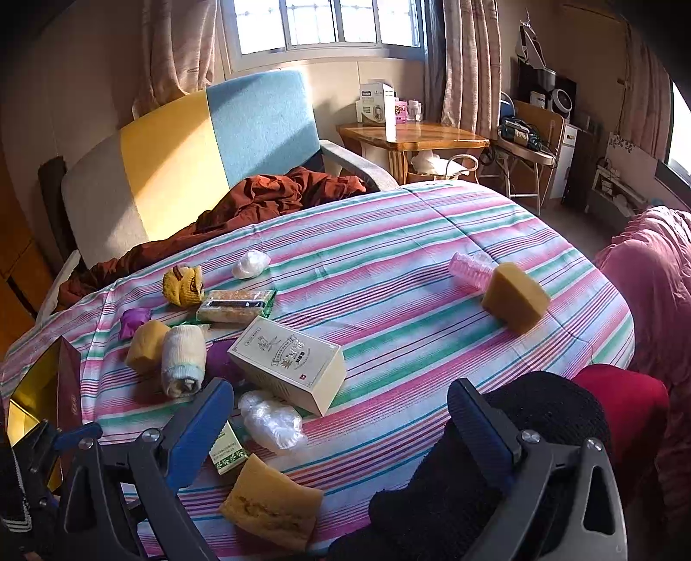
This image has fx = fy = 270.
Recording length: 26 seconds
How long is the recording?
26 seconds

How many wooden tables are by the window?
There is one wooden table by the window.

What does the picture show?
A two-armed gripper reaches over a striped cloth scattered with sponges, boxes and other small items in a sunlit room.

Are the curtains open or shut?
Open

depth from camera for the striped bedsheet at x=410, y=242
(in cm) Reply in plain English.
It's 40.3 cm away.

